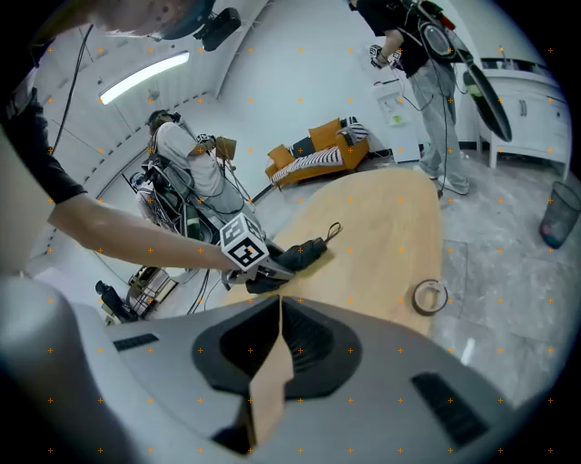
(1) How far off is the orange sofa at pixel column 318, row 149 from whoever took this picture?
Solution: about 1.84 m
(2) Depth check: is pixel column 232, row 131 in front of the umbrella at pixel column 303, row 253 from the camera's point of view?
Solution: no
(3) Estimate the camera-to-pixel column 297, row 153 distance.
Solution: about 2.25 m
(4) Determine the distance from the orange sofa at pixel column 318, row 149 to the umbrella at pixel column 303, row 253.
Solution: about 2.03 m
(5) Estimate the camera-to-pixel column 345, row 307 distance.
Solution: about 0.22 m
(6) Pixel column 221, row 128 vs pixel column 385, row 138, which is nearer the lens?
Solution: pixel column 385, row 138
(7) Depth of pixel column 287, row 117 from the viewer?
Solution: about 1.88 m
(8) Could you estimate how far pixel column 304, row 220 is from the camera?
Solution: about 0.51 m
